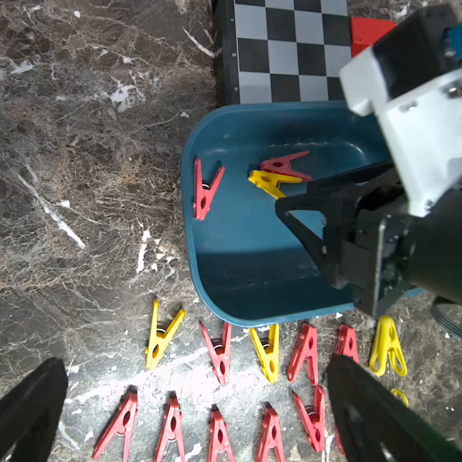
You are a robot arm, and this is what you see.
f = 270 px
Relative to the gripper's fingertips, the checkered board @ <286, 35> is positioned 94 millimetres to the right, 117 millimetres up and 257 millimetres forward.
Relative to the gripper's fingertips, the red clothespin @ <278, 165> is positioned 89 millimetres to the right, 5 millimetres up and 212 millimetres forward.
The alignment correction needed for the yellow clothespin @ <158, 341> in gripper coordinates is 31 millimetres to the left and 118 millimetres down.
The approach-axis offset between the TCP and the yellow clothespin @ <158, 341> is 108 millimetres.
